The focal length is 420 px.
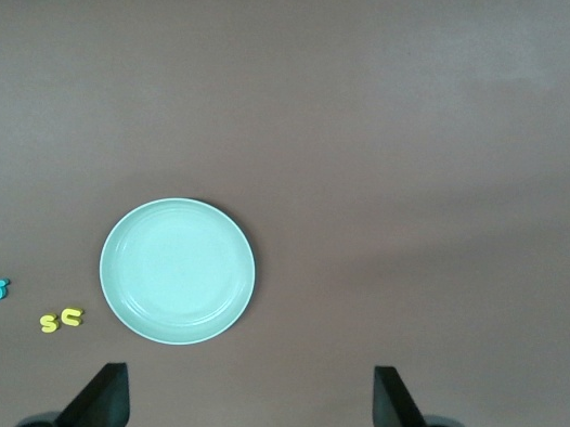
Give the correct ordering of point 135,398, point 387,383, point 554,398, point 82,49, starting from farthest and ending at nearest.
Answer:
1. point 554,398
2. point 135,398
3. point 82,49
4. point 387,383

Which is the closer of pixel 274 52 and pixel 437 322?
pixel 274 52

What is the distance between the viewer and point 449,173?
1.866ft

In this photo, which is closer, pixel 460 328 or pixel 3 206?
pixel 3 206

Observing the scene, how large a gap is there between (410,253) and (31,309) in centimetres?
52.4

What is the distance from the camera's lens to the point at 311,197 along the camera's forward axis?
1.841ft

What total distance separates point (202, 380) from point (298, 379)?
0.139 meters

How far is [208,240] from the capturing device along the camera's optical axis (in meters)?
0.558

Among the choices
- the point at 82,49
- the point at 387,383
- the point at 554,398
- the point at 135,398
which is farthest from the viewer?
the point at 554,398

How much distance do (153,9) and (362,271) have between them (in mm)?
429

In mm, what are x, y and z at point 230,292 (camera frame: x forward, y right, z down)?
(569, -74, 107)

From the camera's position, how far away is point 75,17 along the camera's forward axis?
0.502m

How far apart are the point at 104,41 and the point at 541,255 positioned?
0.651m

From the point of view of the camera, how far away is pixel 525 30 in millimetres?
543

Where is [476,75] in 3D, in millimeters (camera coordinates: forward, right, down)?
(548, 249, -180)

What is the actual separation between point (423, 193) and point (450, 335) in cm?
21.7

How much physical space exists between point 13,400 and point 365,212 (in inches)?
22.07

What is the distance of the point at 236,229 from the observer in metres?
0.537

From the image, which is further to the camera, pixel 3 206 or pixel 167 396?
pixel 167 396

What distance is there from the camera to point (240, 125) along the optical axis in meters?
0.538

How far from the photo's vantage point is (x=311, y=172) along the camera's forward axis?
0.555 metres

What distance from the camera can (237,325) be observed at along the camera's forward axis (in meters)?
0.584

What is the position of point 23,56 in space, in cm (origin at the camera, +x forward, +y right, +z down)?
(50.5, -31.7, -19.0)
